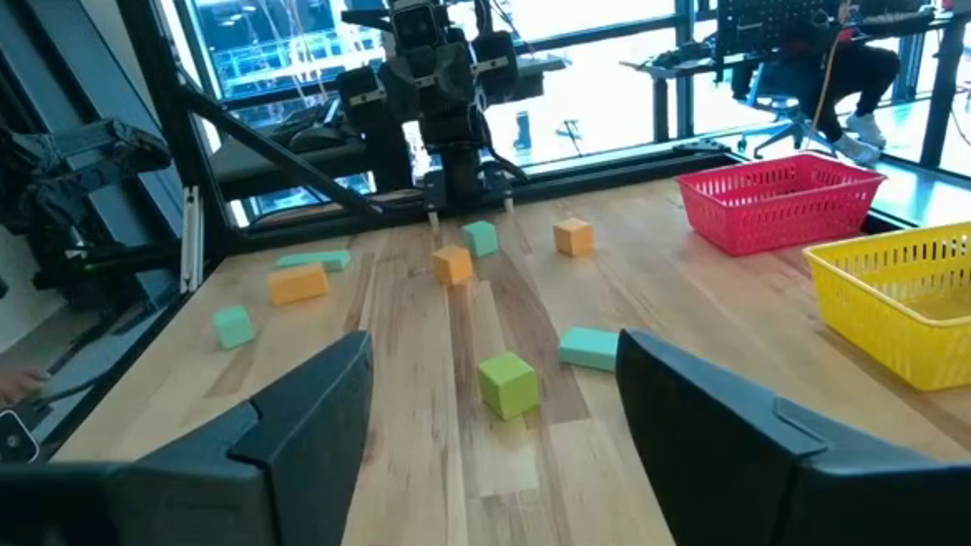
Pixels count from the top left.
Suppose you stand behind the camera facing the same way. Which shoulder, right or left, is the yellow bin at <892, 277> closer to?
Right.
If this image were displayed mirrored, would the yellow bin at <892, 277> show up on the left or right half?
Left.
